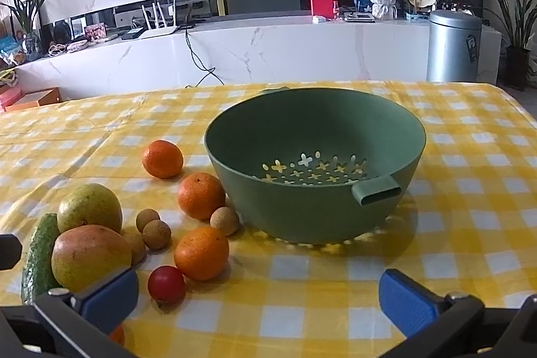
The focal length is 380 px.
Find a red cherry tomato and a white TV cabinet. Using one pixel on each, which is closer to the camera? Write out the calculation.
Red cherry tomato: pixel (166, 284), depth ≈ 27.0 cm
White TV cabinet: pixel (265, 50), depth ≈ 175.7 cm
Comparison: 27.0 < 175.7
Closer: red cherry tomato
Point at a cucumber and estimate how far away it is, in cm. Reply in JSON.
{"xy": [38, 262], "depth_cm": 27.1}
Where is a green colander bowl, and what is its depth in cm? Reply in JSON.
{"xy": [315, 165], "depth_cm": 42.0}
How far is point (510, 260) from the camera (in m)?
0.264
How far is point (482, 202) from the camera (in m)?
0.332
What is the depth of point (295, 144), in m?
0.423
